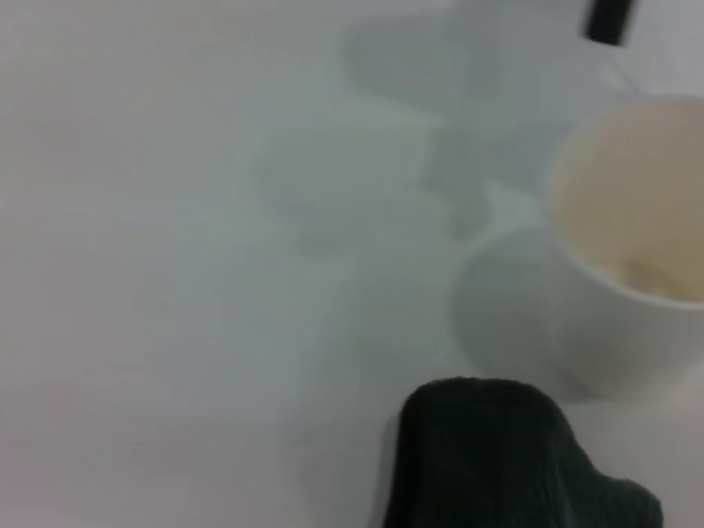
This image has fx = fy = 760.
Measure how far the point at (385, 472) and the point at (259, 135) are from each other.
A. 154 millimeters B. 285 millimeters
A. 154 millimeters
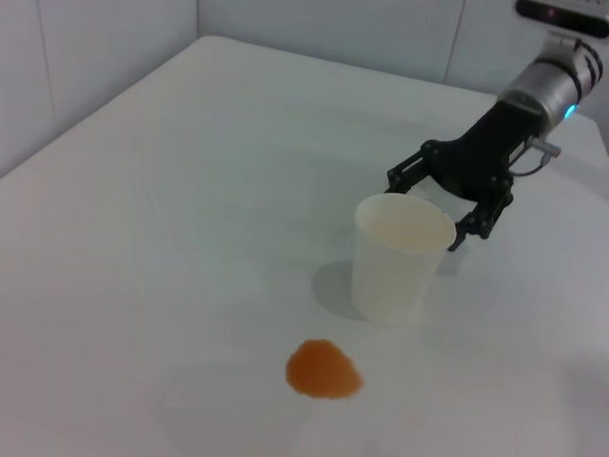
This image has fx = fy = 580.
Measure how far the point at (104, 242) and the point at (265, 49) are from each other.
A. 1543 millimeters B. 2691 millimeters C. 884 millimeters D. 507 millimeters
D. 507 millimeters
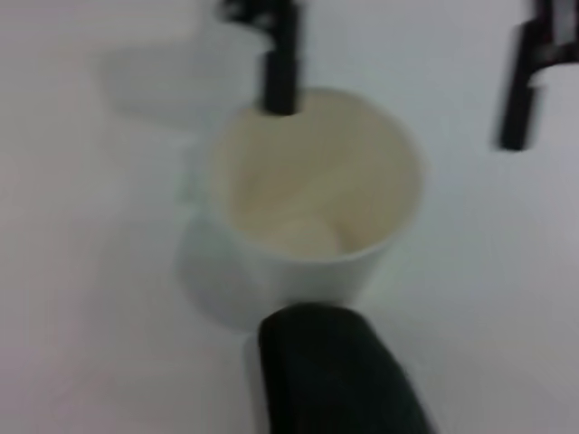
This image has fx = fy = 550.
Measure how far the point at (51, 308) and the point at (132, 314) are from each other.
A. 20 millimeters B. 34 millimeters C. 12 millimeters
B. 34 millimeters
